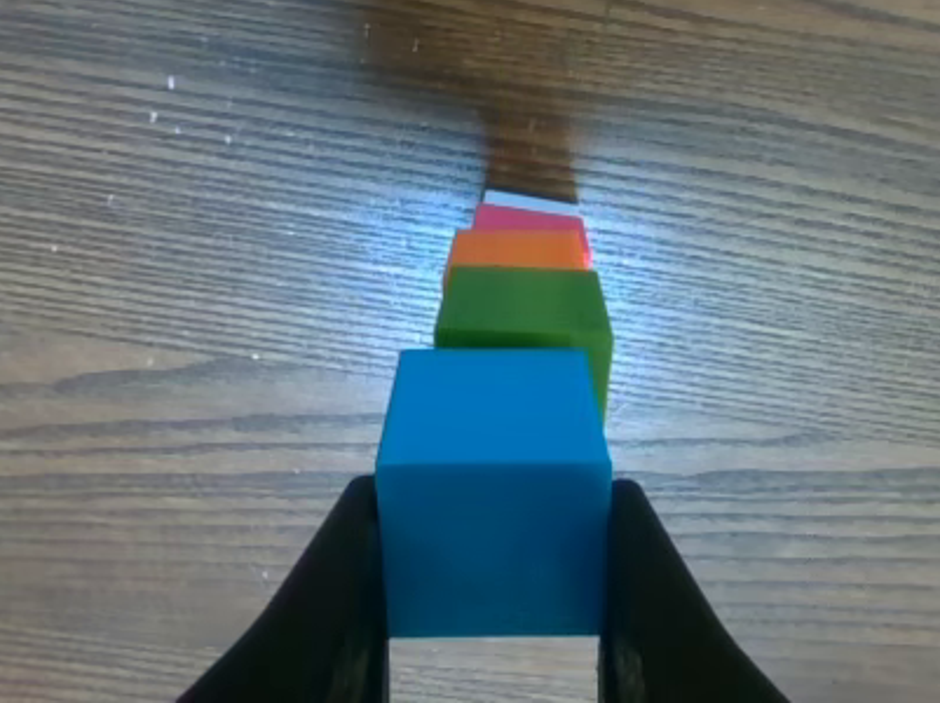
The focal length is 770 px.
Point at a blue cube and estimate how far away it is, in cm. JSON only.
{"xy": [491, 467], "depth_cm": 8.3}
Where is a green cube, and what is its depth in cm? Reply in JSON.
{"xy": [512, 308], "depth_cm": 11.9}
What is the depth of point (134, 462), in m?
0.244
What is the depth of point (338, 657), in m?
0.063
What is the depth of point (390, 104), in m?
0.200
